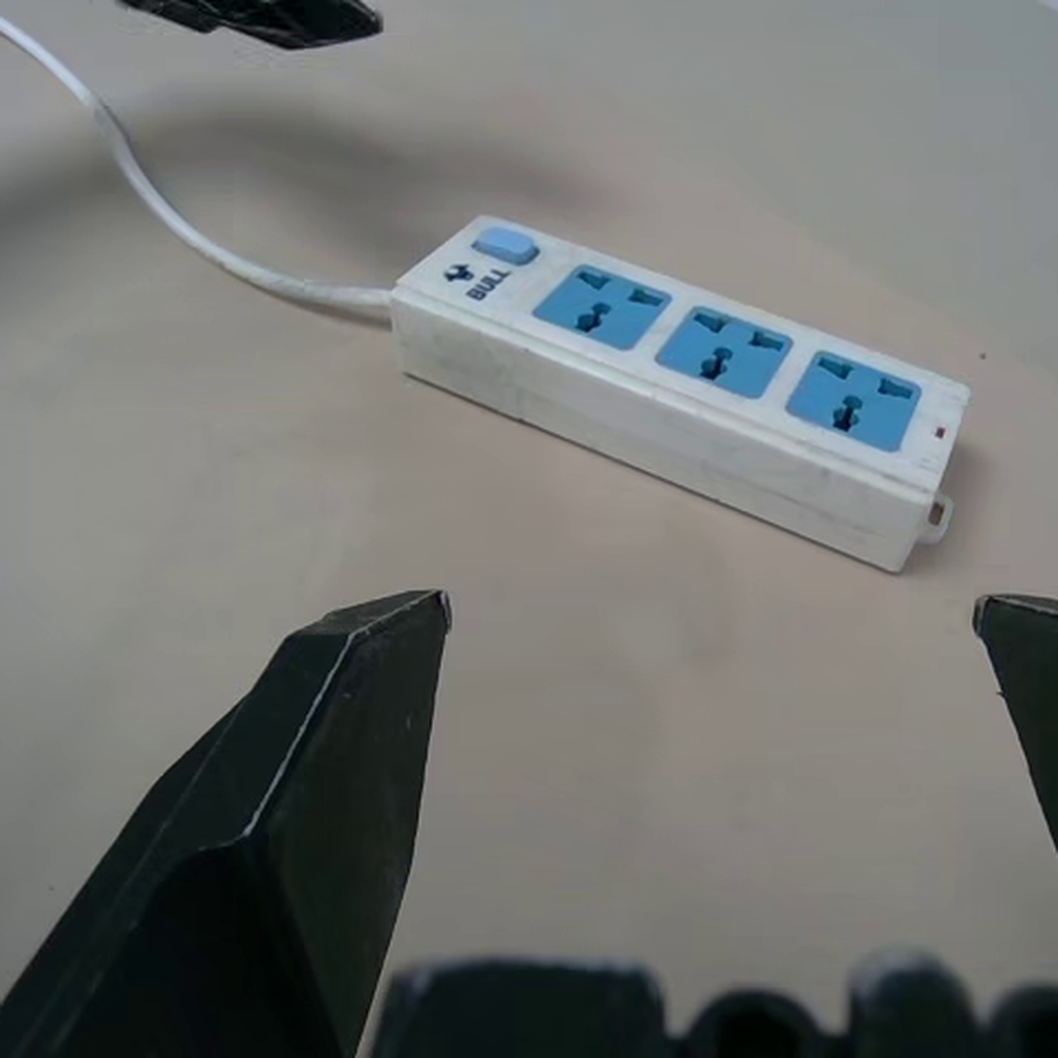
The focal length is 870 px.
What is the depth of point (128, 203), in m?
0.349
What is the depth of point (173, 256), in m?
0.331
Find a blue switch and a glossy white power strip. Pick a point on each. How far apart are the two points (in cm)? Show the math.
Blue switch: at (508, 243), depth ≈ 29.2 cm
Glossy white power strip: at (472, 340), depth ≈ 27.4 cm
Offset across the image ≈ 3.7 cm
Depth offset = 29.2 - 27.4 = 1.8 cm
Total distance = √(offset across the image² + depth offset²) = √(3.7² + 1.8²) = 4.1 cm
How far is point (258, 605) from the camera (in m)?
0.233
